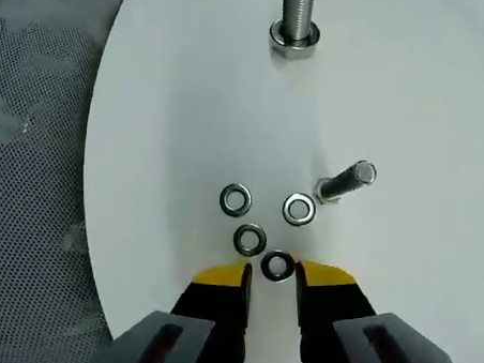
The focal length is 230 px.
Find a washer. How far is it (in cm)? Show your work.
Position in the image: (248, 228)
Edge pixels: (233, 240), (266, 240)
Size in the image = 266 − 233 = 33 px
True size ≈ 1.8 cm
Depth = focal length × true size / size in the image = 230 × 1.8 / 33 = 12.5 cm
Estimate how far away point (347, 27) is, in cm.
16.1
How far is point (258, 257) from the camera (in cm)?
12.1
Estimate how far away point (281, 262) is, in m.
0.120
